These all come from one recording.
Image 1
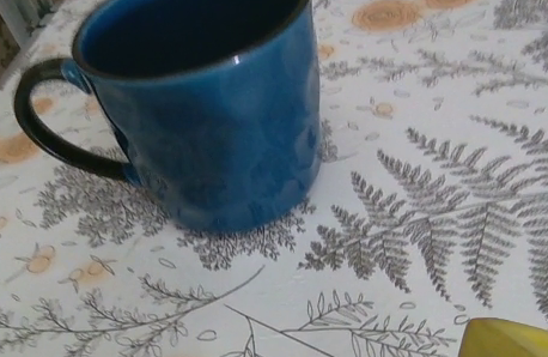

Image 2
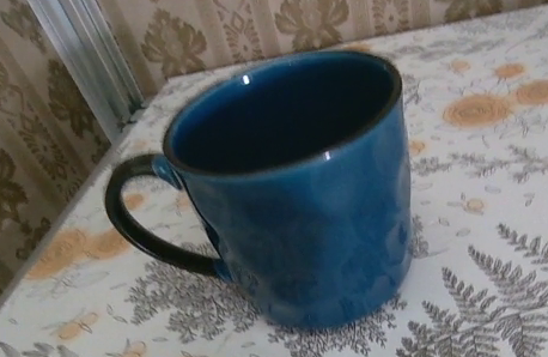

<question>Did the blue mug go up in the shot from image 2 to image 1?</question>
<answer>yes</answer>
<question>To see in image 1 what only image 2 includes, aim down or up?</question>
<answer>up</answer>
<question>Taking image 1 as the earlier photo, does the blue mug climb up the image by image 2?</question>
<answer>no</answer>
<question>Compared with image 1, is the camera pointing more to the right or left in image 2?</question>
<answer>left</answer>
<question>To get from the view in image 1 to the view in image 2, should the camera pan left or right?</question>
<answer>left</answer>
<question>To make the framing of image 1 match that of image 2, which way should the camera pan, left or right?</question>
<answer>left</answer>
